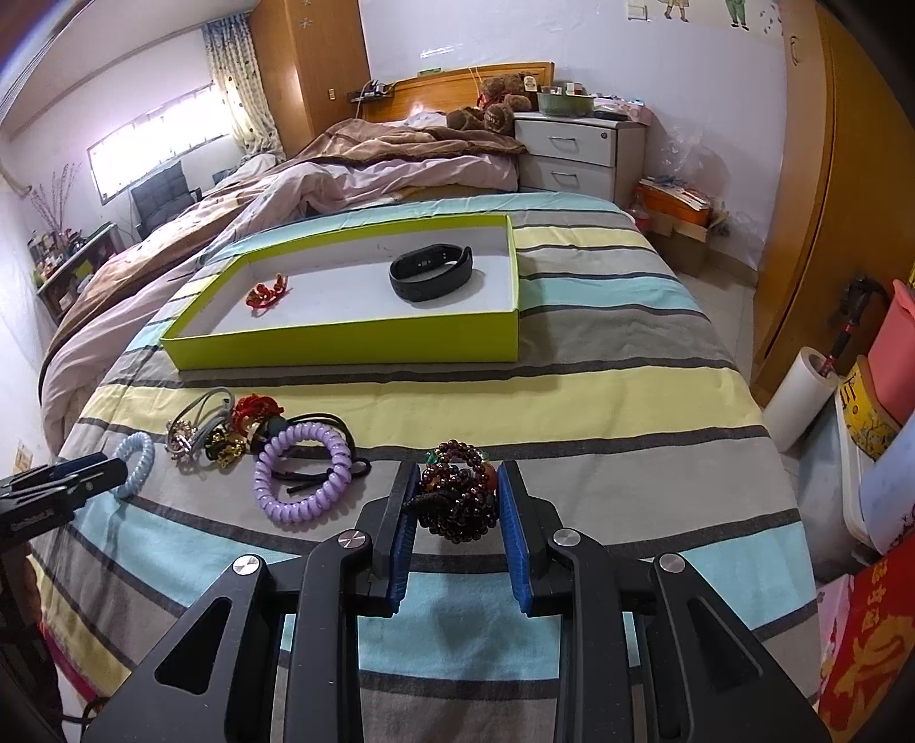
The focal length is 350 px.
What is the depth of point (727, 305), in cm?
102.6
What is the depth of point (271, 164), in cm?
201.6
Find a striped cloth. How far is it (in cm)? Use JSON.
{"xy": [624, 411], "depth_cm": 16.2}
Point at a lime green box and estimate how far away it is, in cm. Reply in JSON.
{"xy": [329, 295], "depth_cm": 27.2}
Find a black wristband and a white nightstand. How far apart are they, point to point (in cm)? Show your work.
Black wristband: at (411, 264), depth ≈ 26.6 cm
White nightstand: at (576, 156), depth ≈ 97.5 cm
Gap across the image ≈ 82.5 cm
Depth gap = 97.5 − 26.6 = 70.9 cm
Distance = √(gap across the image² + depth gap²) = √(82.5² + 70.9²) = 108.8 cm
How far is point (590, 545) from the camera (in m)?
0.074
